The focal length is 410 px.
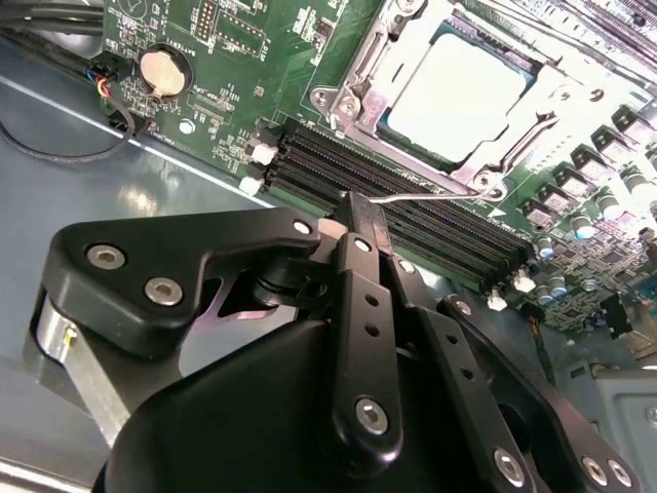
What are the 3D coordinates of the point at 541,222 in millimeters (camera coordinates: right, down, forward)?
(103, -11, 194)

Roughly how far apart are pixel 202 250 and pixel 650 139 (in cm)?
17.8

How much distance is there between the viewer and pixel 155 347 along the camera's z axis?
0.069 meters

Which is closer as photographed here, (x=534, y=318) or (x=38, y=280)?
(x=38, y=280)

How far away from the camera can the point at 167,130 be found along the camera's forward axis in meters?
0.204

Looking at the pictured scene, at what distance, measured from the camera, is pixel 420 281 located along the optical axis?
0.123m

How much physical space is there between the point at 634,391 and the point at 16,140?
1.000 ft

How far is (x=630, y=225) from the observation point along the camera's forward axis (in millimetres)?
193

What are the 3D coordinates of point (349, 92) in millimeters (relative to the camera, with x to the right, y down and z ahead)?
(9, -63, 168)

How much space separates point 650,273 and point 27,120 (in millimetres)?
316

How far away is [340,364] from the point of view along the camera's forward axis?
70 millimetres

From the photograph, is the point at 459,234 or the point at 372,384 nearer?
the point at 372,384

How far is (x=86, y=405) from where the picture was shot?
0.229 feet

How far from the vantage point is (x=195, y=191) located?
0.661 feet

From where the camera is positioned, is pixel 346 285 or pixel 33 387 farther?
pixel 33 387

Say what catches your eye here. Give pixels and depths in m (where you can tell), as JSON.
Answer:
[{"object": "cpu", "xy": [467, 91], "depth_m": 0.157}, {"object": "thin wire retention lever", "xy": [427, 196]}]

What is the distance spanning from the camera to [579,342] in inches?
9.97

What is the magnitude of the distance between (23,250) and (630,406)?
0.268 m
